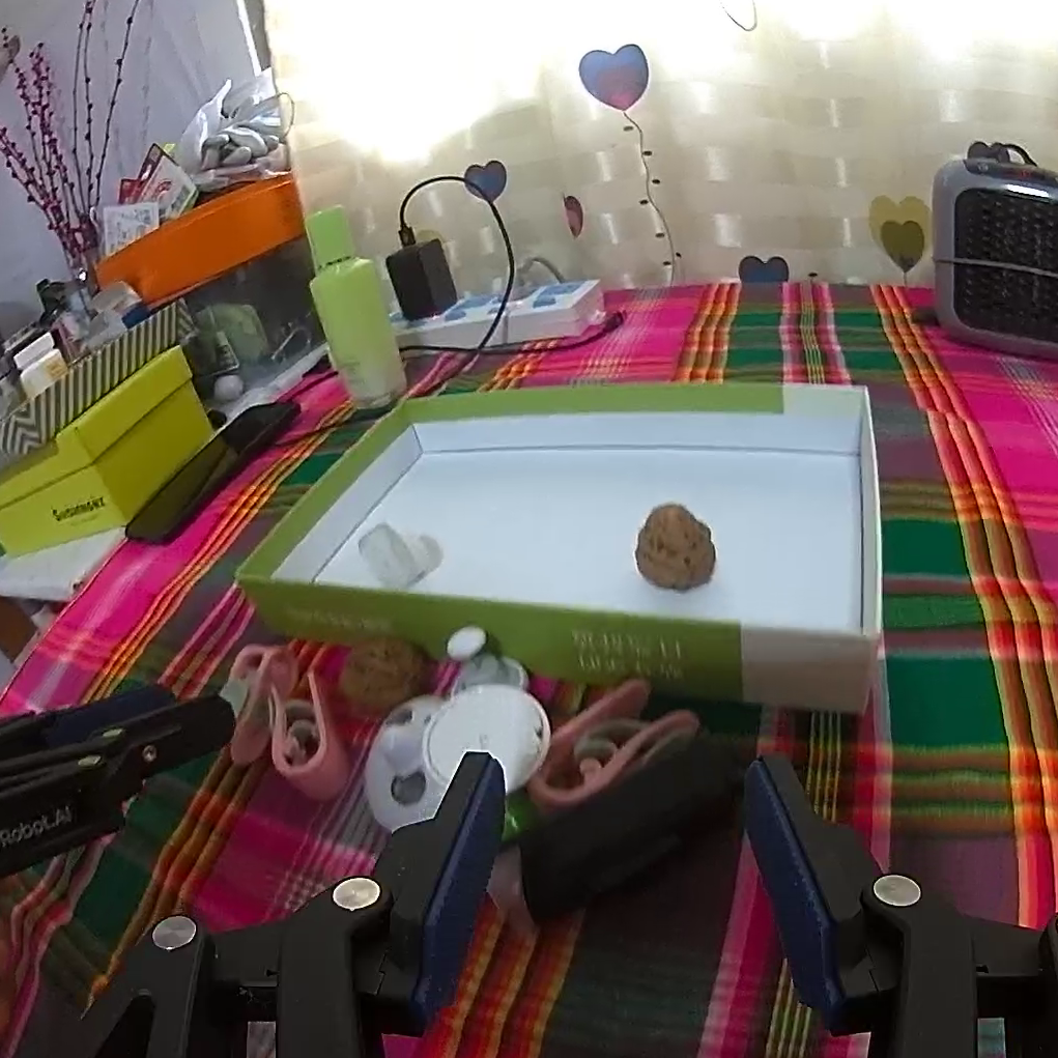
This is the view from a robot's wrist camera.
- distance the walnut at (673, 547) to the small grey heater at (1018, 234): 321 mm
- the walnut at (673, 547) grasp width: 27 mm
